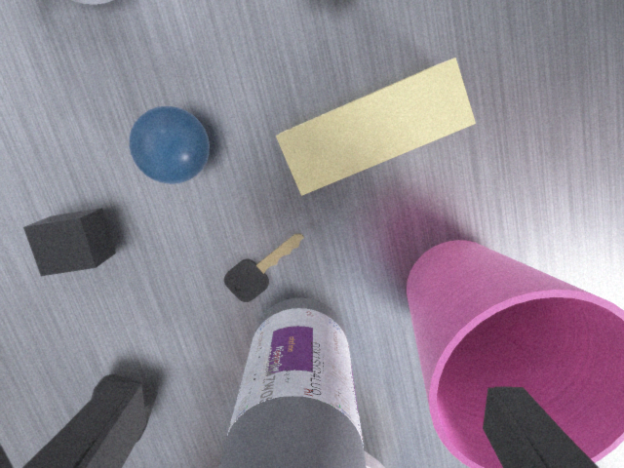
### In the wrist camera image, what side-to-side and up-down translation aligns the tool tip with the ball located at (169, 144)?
left 7.0 cm, up 6.9 cm

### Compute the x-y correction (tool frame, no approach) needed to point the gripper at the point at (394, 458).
right 5.6 cm, down 15.3 cm

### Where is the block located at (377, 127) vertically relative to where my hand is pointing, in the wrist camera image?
up 7.7 cm

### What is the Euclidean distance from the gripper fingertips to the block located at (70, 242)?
around 17.5 cm

